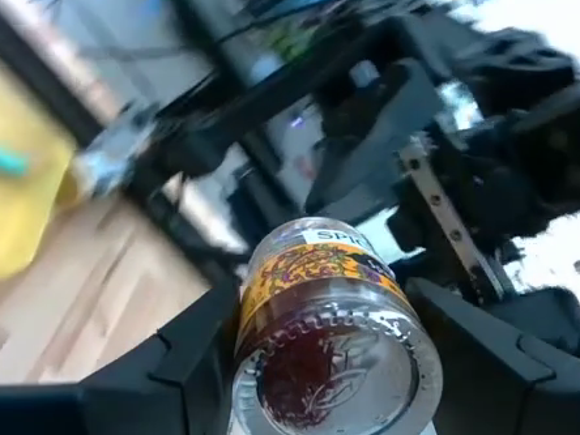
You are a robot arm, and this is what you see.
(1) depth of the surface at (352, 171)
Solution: 16.1 centimeters.
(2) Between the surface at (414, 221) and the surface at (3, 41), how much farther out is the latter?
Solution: 32.0 centimeters.
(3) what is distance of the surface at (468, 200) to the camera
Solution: 20.4 centimeters.
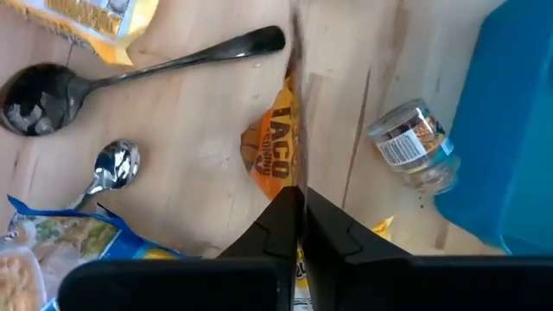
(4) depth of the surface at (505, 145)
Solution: 15.7 centimeters.
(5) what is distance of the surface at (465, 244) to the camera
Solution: 21.8 centimeters.
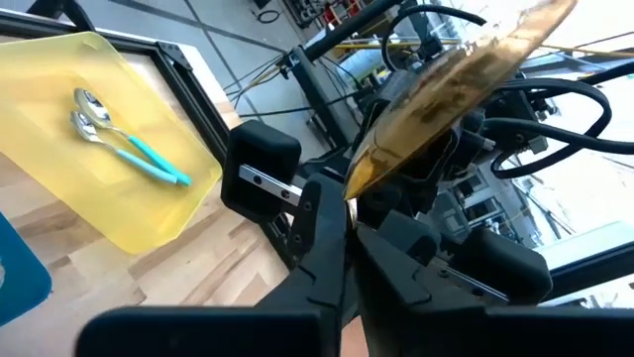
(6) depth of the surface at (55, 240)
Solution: 32.7 centimeters.
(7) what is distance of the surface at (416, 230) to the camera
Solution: 15.8 centimeters.
